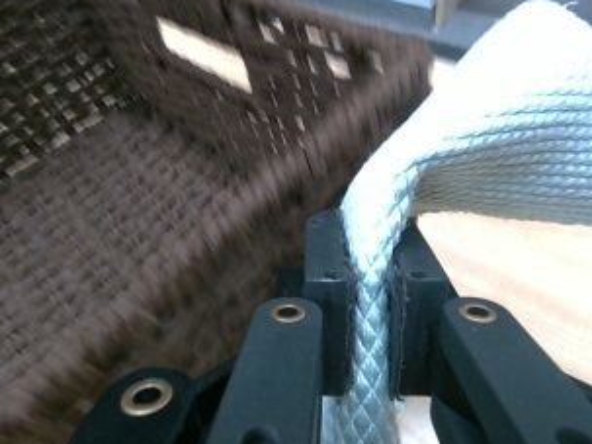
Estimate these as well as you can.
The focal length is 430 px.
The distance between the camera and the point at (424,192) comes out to 10 cm.
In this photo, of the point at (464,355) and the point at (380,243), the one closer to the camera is the point at (464,355).
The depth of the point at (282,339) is 6 cm.
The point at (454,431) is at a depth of 7 cm.
